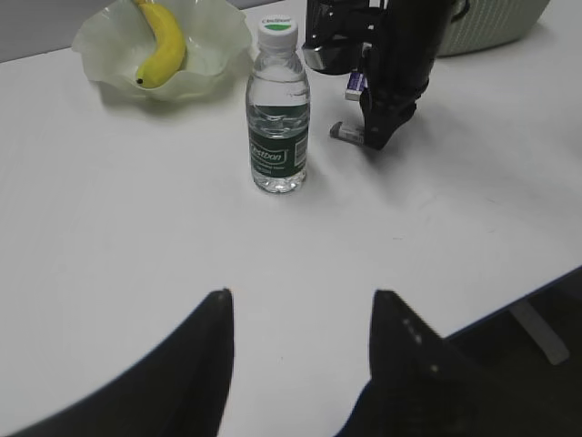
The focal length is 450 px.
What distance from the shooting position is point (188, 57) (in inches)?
23.92

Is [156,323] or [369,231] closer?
[156,323]

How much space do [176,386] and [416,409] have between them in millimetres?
42

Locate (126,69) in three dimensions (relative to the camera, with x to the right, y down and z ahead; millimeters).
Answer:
(-214, -172, 587)

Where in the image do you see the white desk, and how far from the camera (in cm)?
(126,219), 43.4 cm

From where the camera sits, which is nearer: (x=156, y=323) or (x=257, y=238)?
(x=156, y=323)

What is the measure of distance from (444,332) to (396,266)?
0.224 ft

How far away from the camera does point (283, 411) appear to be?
32.6 cm

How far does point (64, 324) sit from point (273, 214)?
7.94 inches

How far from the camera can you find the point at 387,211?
44.5 centimetres

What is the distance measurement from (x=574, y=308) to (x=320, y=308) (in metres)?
1.057

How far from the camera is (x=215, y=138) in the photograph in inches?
20.03

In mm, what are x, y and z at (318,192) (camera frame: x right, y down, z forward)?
(28, -10, 460)

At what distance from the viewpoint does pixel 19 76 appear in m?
0.577

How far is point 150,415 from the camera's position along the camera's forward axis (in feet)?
0.215

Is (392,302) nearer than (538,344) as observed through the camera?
Yes

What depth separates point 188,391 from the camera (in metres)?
0.078

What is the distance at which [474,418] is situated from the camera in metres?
0.065
